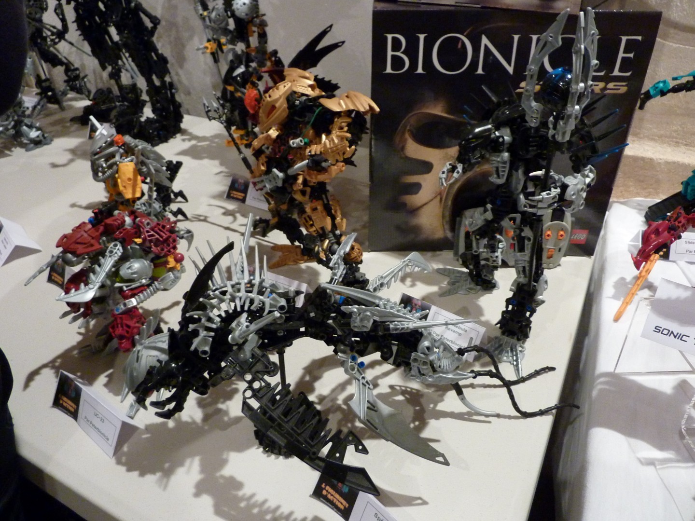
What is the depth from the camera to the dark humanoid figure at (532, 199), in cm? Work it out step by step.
Edge pixels: (590, 10), (518, 376)
Actual size across the line of sight ≈ 33.6 cm
Apparent size = sqrt((590 - 518)^2 + (376 - 10)^2) = 373 px
Focal length ≈ 500 px
Depth = focal length * actual size / apparent size = 500 * 33.6 / 373 = 45.0 cm
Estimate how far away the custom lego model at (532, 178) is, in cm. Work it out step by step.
Edge pixels: (591, 10), (518, 375)
Actual size across the line of sight ≈ 33.5 cm
Apparent size = sqrt((591 - 518)^2 + (375 - 10)^2) = 372 px
Depth = focal length * actual size / apparent size = 500 * 33.5 / 372 = 45.0 cm
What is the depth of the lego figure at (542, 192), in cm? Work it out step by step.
Edge pixels: (592, 9), (461, 291)
Actual size across the line of sight ≈ 28.1 cm
Apparent size = sqrt((592 - 461)^2 + (291 - 9)^2) = 311 px
Depth = focal length * actual size / apparent size = 500 * 28.1 / 311 = 45.2 cm
